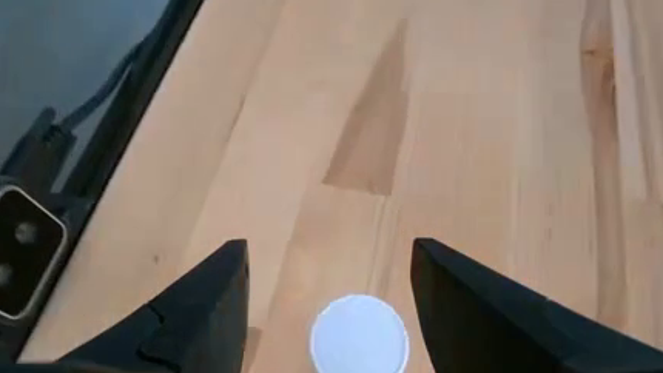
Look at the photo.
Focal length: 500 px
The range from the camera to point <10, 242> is 178 millimeters.
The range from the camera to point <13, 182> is 177 millimeters.
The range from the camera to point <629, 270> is 204 millimeters.
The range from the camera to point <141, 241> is 219 millimeters.
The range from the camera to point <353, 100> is 253 millimeters.
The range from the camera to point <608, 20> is 271 millimeters.
